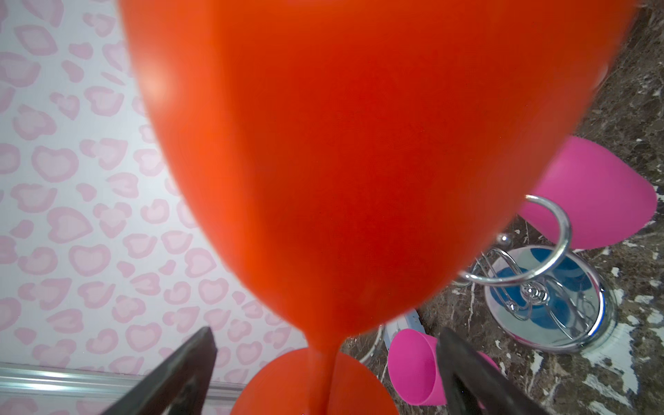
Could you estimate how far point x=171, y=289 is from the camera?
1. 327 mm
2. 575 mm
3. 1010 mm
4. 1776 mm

2

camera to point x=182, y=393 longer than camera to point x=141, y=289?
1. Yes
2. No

2

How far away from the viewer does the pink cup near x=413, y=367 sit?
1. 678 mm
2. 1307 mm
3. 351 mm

3

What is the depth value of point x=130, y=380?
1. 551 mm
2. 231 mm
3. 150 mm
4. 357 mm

1

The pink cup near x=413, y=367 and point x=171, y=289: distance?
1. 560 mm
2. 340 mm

1

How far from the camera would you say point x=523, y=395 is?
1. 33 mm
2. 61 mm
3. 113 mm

2

